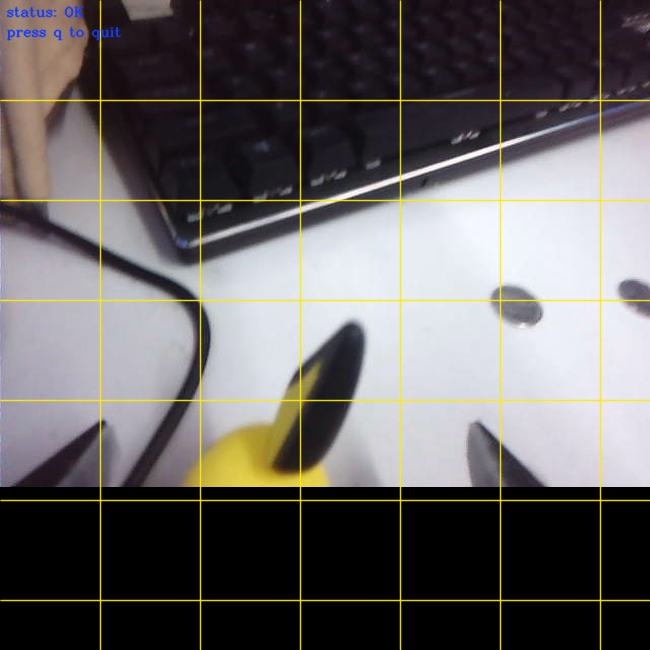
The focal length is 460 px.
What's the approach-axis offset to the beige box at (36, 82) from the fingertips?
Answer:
~3.7 inches
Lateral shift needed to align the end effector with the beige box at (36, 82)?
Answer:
3.5 inches to the left
